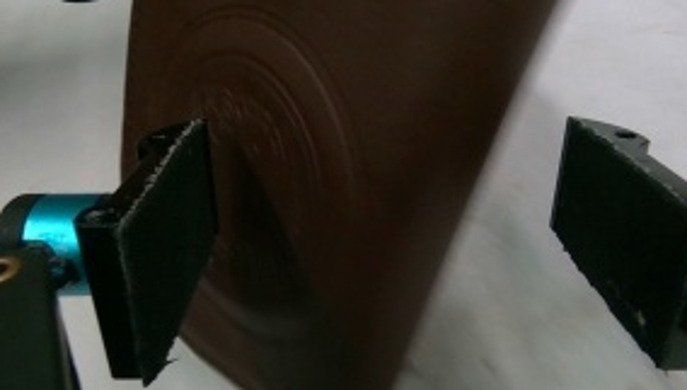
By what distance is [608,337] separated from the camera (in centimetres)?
11.8

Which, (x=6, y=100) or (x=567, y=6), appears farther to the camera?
(x=6, y=100)

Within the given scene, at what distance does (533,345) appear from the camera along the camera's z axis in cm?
12.1

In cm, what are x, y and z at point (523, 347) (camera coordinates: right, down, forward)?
(4.2, 3.5, 12.2)

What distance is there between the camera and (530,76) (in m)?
0.168

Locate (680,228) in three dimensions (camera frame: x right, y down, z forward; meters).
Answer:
(0.046, 0.005, 0.071)

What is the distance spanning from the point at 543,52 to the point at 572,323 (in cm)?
9.3

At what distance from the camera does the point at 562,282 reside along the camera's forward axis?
0.128 meters

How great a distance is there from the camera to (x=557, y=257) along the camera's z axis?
0.131 metres

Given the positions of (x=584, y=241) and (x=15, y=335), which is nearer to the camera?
(x=15, y=335)

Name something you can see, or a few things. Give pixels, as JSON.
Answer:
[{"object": "pouch", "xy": [313, 136]}]

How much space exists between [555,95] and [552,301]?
6.8cm

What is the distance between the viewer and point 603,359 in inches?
4.54

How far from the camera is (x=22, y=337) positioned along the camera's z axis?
5.9 centimetres

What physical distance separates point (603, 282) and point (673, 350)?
17mm

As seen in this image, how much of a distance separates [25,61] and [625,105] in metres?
0.284

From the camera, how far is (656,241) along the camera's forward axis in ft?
0.249
